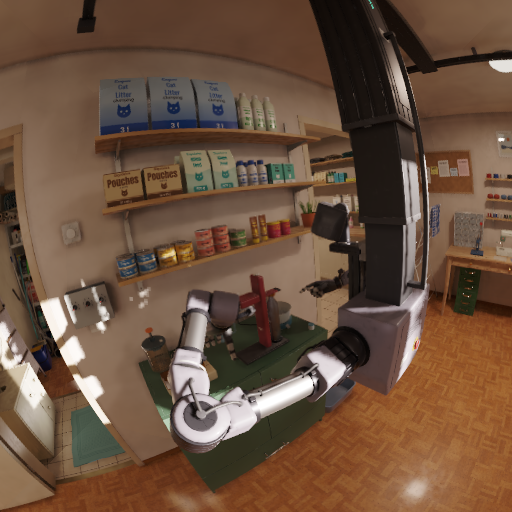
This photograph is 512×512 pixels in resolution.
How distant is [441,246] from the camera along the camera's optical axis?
8.465 ft

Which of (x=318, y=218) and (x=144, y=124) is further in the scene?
(x=144, y=124)

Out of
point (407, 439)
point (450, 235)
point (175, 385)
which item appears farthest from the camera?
point (450, 235)

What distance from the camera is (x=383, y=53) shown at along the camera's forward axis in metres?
0.36

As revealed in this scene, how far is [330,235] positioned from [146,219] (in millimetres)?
815

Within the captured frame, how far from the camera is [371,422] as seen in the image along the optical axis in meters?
1.27

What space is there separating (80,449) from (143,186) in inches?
78.57

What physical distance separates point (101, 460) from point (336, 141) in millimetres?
4830

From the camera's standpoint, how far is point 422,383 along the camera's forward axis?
1.45 m

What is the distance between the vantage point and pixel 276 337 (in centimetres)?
111.0

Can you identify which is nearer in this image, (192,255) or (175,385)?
(175,385)

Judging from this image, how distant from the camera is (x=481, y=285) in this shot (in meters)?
2.16

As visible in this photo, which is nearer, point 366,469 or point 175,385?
point 175,385

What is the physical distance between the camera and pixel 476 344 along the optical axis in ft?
5.21

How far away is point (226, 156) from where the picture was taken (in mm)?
1041

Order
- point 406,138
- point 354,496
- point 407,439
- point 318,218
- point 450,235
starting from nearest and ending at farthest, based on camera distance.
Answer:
point 406,138 < point 318,218 < point 354,496 < point 407,439 < point 450,235

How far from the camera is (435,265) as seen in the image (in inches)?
106.49

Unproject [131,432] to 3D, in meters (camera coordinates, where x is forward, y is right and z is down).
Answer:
(1.036, -0.744, 1.054)

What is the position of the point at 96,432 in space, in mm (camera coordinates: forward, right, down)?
(1280, -1293, 1431)

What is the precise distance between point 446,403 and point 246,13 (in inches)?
106.44

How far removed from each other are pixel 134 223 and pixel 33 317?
113.71 inches

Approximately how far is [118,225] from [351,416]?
187.4cm

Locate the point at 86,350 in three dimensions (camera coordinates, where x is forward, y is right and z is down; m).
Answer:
(0.896, -0.812, 0.453)
